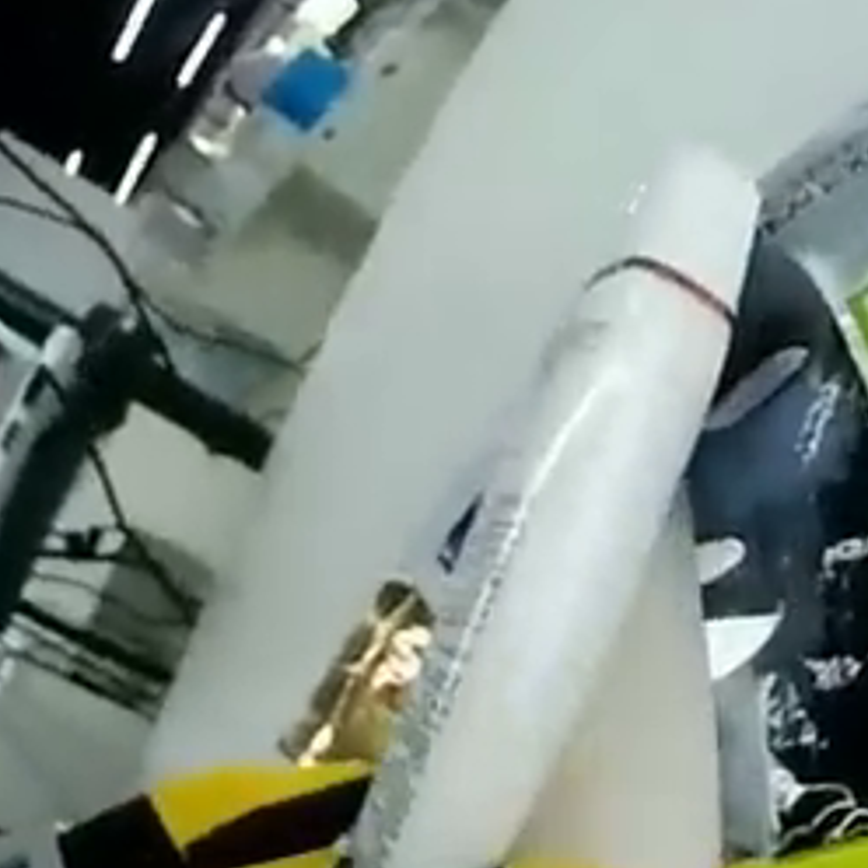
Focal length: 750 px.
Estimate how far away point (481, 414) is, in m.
0.224
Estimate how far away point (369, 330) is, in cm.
37.2
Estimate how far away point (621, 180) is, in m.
0.225
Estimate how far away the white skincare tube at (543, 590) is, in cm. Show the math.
True span ≈ 2.7 cm
Opposite edges: (463, 557), (621, 622)
Span in the image = sqrt((621 - 463)^2 + (622 - 557)^2) = 171 px
Distance = focal length * true span / span in the image = 750 * 2.7 / 171 = 11.8 cm
